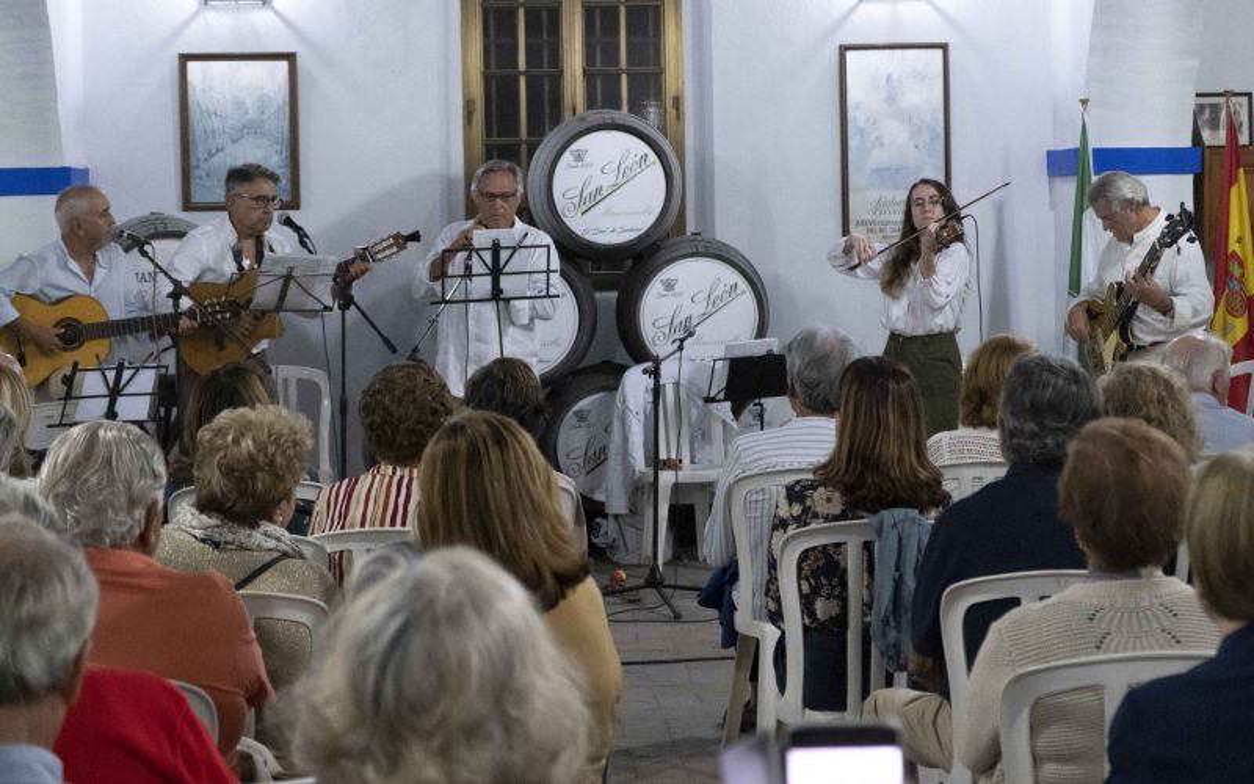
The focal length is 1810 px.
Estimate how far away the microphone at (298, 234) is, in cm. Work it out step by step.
Edge pixels: (280, 214), (316, 253)
Actual size across the view ≈ 22.2 cm
Apparent size = √((316 − 280)² + (253 − 214)²) = 53 px
Depth = focal length × actual size ÷ apparent size = 1810 × 22.2 ÷ 53 = 758.2 cm
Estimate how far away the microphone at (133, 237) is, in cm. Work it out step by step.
Edge pixels: (114, 227), (149, 244)
Actual size across the view ≈ 15.2 cm
Apparent size = √((149 − 114)² + (244 − 227)²) = 39 px
Depth = focal length × actual size ÷ apparent size = 1810 × 15.2 ÷ 39 = 705.4 cm
